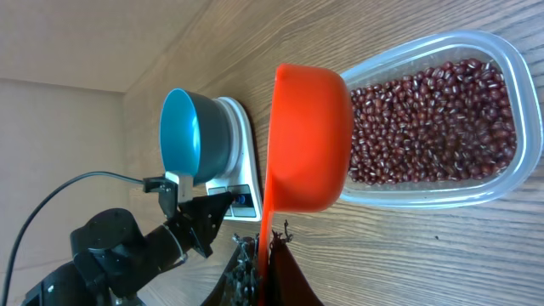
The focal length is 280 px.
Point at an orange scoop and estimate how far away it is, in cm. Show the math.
Pixel: (310, 111)
Edges: (267, 171), (344, 177)
Size in pixels = √((344 − 267)² + (177 − 171)²) = 77 px
True size ≈ 2.6 cm
Depth = focal length × true size ÷ size in pixels = 280 × 2.6 ÷ 77 = 9.5 cm
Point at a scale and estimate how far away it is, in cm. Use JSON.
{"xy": [236, 181], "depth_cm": 46.7}
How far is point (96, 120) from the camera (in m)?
1.021
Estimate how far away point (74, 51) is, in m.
0.704
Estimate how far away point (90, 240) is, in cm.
30.9
